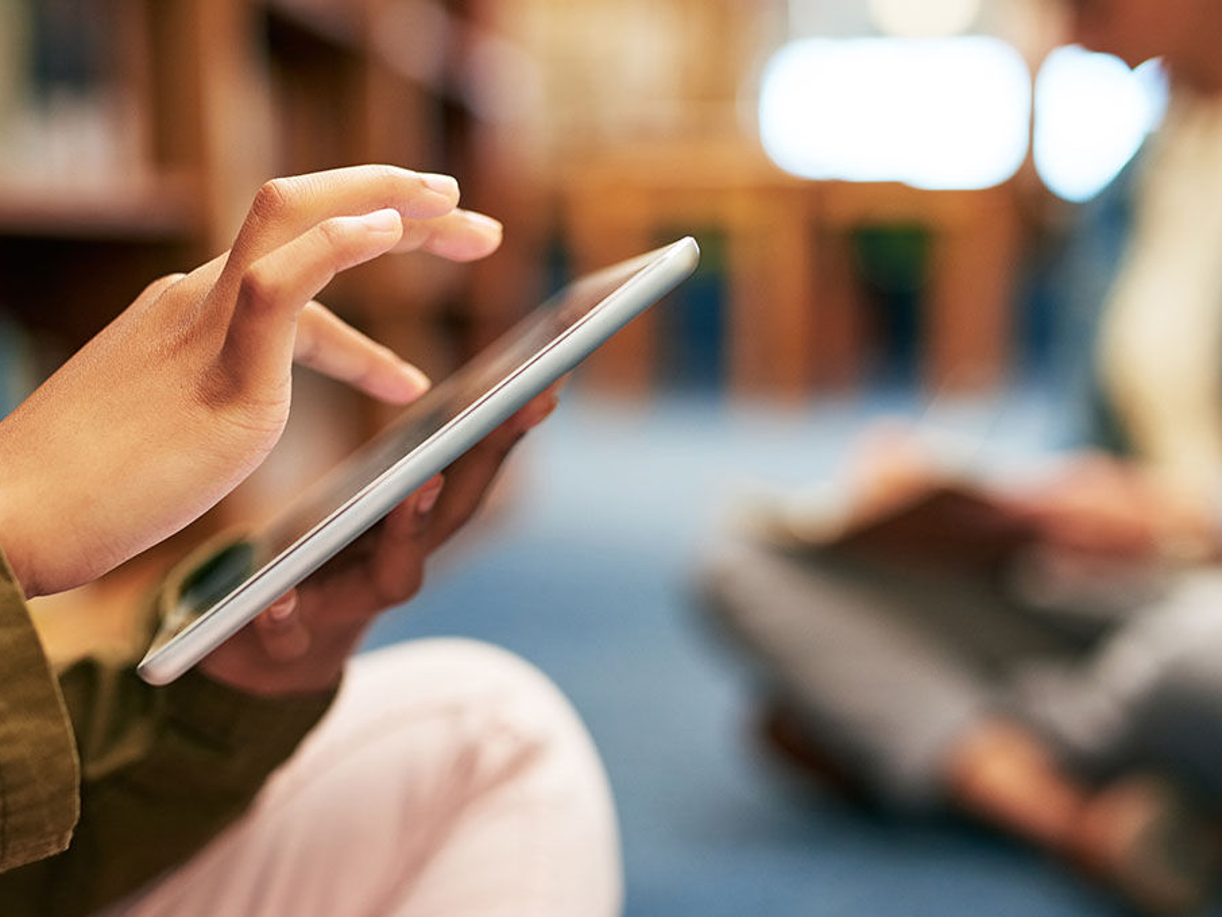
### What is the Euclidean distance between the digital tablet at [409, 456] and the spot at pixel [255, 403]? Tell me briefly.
It's about 4 cm.

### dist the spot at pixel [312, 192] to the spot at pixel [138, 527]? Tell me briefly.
roughly 10 cm

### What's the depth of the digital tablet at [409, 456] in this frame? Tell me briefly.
The camera is 56 cm from the digital tablet at [409, 456].

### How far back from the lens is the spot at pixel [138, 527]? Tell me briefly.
The camera is 55 cm from the spot at pixel [138, 527].

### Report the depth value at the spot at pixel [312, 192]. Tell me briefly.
Depth: 57 cm.

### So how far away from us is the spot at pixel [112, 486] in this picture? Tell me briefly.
Close to 55 cm.

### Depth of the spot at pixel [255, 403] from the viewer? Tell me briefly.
Looks like 56 cm.

